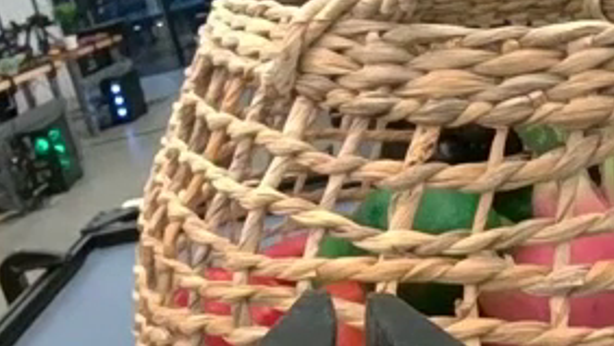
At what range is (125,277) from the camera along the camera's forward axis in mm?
706

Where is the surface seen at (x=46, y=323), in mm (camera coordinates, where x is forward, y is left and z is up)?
(635, 241, -139)

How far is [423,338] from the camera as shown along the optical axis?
86 millimetres

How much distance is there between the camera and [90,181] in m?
4.801

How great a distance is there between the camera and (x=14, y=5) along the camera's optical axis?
5.589 meters

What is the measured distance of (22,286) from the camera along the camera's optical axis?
743 mm

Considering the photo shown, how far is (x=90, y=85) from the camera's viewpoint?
5.660 m

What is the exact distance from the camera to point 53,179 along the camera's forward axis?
4788mm

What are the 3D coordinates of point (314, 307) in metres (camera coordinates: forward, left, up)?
(0.099, -0.001, -0.019)

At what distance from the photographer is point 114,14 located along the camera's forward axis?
5.750m
